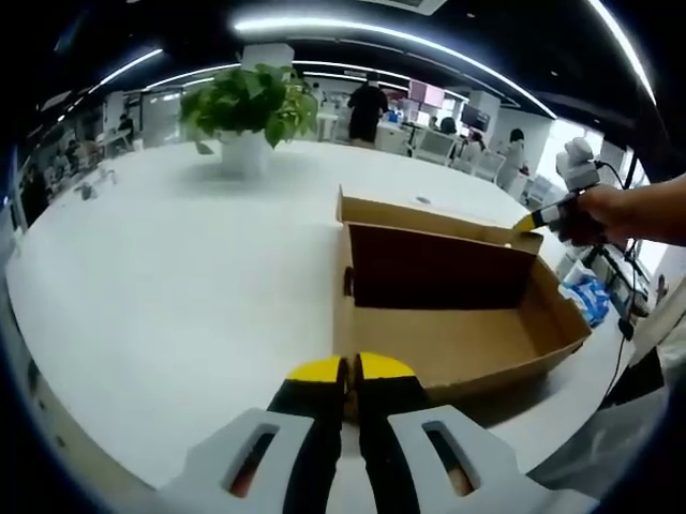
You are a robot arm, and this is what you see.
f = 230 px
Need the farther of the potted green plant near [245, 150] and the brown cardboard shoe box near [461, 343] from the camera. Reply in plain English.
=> The potted green plant.
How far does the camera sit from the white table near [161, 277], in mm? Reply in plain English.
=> Its depth is about 219 mm.
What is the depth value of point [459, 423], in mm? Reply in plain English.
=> That's 50 mm.
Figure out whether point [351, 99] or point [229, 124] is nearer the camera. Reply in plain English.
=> That would be point [229, 124].
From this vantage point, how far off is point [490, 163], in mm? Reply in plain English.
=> It's 2569 mm away.
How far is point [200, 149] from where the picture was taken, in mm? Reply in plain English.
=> 475 mm or so.
